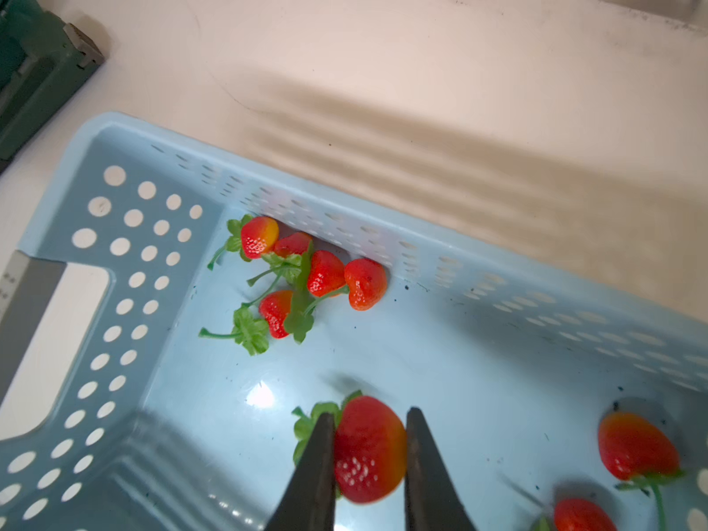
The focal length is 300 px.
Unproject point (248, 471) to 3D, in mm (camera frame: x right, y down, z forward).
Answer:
(-60, 108, 169)

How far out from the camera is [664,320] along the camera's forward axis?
0.245 ft

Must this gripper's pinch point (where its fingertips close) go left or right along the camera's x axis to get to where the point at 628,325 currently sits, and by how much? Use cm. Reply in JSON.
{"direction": "right", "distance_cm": 7.6}

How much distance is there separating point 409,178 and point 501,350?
0.104m

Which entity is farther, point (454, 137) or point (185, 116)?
point (185, 116)

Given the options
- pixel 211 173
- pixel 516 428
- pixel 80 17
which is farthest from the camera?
pixel 80 17

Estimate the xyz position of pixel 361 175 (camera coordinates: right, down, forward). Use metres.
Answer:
(0.005, -0.053, 0.188)

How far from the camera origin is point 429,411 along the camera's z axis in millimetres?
155

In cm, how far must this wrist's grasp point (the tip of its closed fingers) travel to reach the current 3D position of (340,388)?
7.2

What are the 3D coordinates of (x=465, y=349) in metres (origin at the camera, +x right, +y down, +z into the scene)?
(0.059, 0.041, 0.156)

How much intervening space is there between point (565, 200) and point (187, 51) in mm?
285

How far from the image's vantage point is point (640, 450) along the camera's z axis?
0.414ft

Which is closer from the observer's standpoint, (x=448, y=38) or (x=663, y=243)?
(x=663, y=243)

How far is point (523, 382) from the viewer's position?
0.487 ft

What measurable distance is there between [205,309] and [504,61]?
0.773ft

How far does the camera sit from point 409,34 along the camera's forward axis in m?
0.197

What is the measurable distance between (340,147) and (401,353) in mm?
125

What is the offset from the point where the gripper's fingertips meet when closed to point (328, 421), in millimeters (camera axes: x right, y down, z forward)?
(-10, -7, -7)

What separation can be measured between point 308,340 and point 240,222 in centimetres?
7.9

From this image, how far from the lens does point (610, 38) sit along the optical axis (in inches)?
6.75

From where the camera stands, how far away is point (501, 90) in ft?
0.587

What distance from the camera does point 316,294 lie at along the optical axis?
0.557ft

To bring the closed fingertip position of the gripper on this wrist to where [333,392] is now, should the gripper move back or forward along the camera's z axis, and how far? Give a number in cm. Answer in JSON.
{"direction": "forward", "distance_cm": 7.1}

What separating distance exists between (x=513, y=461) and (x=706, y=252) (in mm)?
136

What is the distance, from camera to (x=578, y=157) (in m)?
0.164

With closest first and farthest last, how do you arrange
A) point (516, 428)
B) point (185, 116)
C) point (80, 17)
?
point (516, 428)
point (185, 116)
point (80, 17)
